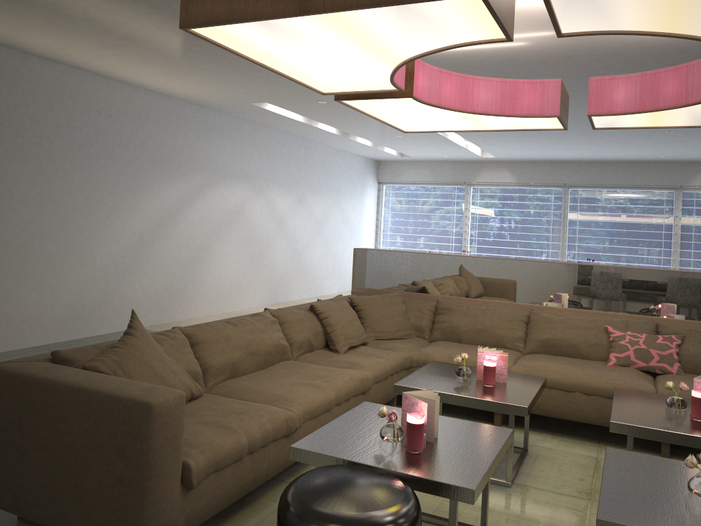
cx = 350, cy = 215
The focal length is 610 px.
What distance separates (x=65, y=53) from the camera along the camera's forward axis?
16.5 ft

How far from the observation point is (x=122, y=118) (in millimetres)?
6061

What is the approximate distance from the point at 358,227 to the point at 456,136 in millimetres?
3052

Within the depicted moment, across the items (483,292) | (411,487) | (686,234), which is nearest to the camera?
(411,487)

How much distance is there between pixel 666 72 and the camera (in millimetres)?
3205

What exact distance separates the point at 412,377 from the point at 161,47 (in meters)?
3.19

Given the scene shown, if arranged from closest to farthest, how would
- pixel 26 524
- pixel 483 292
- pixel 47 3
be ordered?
pixel 26 524
pixel 47 3
pixel 483 292

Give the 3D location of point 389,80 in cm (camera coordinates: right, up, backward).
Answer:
(19, 65, -292)

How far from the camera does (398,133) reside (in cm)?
835

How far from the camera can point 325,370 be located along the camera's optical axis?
329cm

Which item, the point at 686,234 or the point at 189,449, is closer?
the point at 189,449

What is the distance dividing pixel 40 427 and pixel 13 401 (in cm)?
16

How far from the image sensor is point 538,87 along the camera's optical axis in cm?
359

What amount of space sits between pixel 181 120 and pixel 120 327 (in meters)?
2.35

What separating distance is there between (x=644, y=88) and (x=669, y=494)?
2.19m

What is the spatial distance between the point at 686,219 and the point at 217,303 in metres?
7.57

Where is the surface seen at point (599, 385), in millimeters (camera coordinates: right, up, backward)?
(1426, -977, -3468)

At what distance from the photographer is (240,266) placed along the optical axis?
798 centimetres

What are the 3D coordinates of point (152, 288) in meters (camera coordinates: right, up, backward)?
(-2.14, -0.79, -6.53)

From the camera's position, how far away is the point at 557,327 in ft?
13.4

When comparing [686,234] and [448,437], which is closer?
[448,437]

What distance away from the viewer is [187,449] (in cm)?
210

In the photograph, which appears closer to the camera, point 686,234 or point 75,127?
point 75,127
